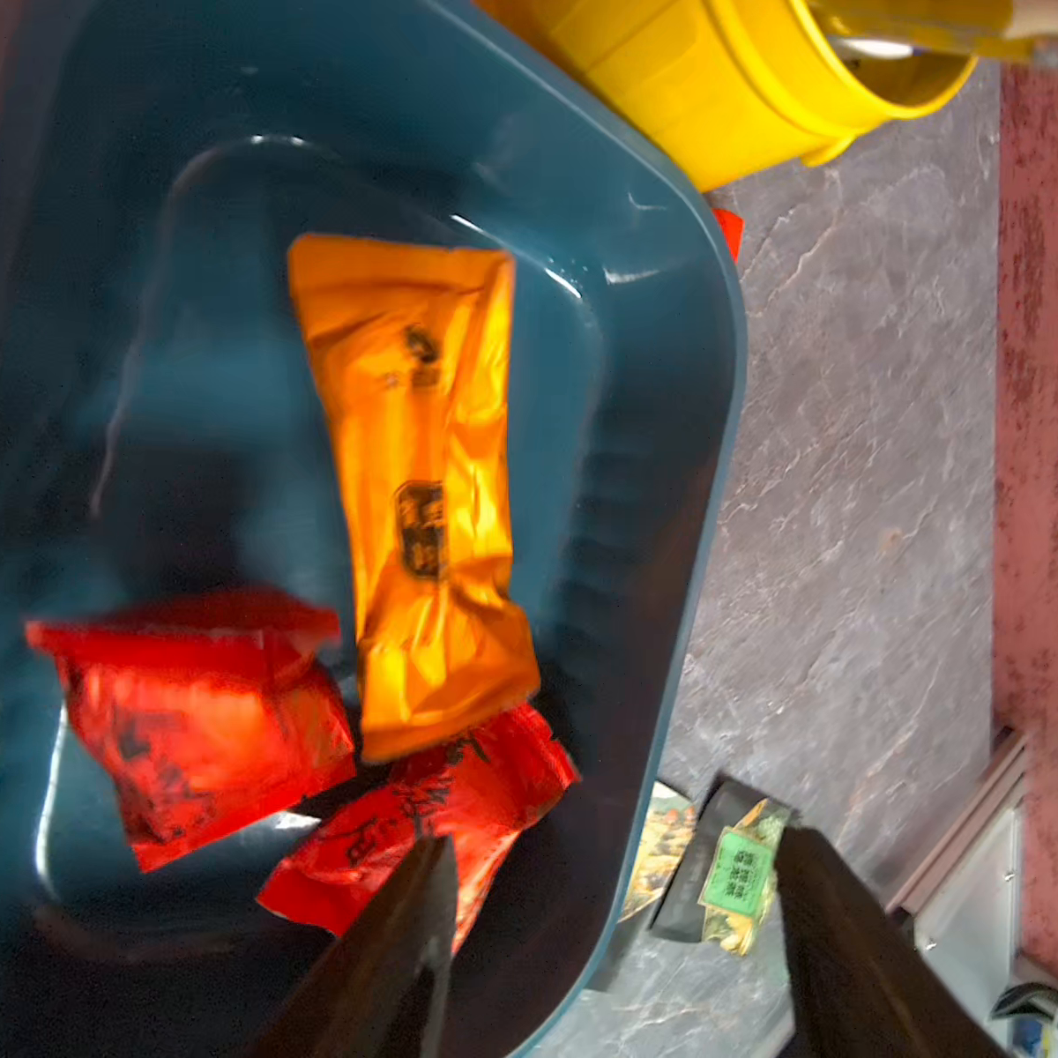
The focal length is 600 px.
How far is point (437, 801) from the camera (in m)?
0.164
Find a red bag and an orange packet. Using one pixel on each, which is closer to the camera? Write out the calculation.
Red bag: pixel (204, 707), depth ≈ 13.0 cm
Orange packet: pixel (405, 314), depth ≈ 15.4 cm
Depths: 13.0 < 15.4
Answer: red bag
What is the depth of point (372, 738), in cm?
16.6
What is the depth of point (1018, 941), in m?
0.648
